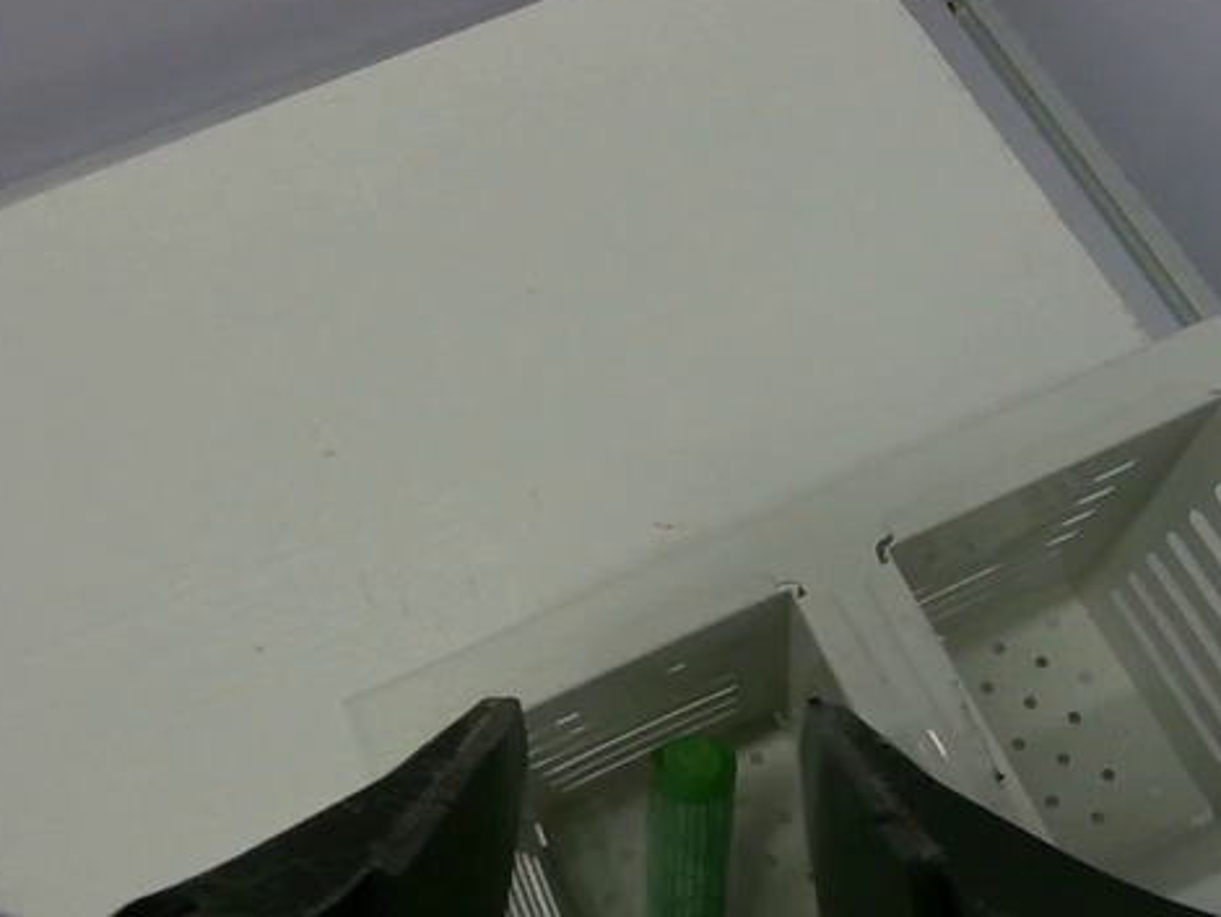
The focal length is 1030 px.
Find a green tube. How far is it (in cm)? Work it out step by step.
Pixel: (694, 876)
Opposite edges: (648, 877), (729, 881)
Size in the image = sqrt((729 - 648)^2 + (881 - 877)^2) = 81 px
Actual size: about 1.9 cm
Depth = focal length * actual size / size in the image = 1030 * 1.9 / 81 = 24.2 cm
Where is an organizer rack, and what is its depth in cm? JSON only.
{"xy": [591, 658], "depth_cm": 18.6}
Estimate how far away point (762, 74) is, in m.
0.398
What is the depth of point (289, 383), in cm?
36.3
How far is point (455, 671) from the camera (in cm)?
18.8
